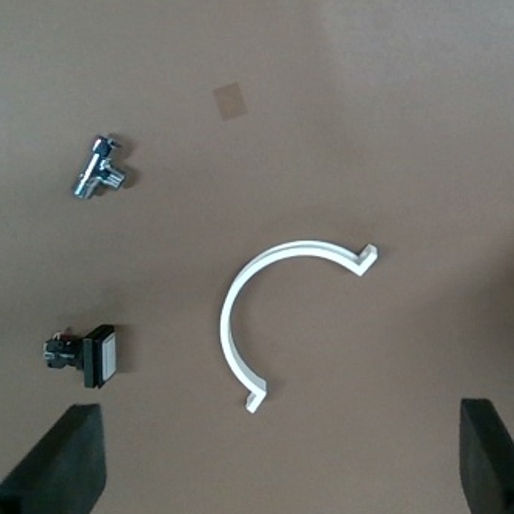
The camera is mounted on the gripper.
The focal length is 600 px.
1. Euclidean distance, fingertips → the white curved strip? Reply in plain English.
Approximately 40.3 cm.
